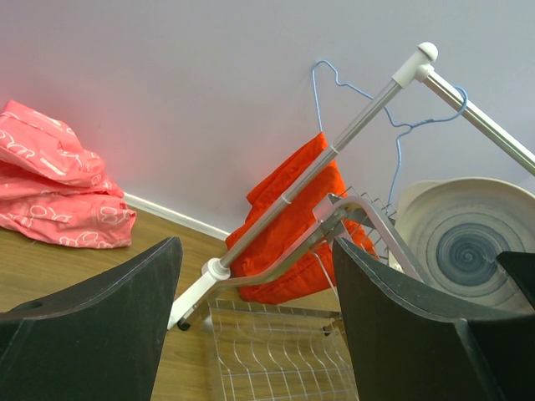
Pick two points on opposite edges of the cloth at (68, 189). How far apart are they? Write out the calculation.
Physical size ≈ 20.3 cm
Edges: (68, 126), (68, 245)
Size in pixels = 245 − 126 = 119 px
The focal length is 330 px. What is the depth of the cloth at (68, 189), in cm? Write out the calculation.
Distance = focal length × physical size ÷ size in pixels = 330 × 20.3 ÷ 119 = 56.3 cm
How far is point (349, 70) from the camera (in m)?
0.628
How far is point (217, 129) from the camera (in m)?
0.672
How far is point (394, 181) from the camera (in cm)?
81.3
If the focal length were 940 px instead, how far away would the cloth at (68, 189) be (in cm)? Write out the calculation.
Distance = focal length × physical size ÷ size in pixels = 940 × 20.3 ÷ 119 = 160.4 cm
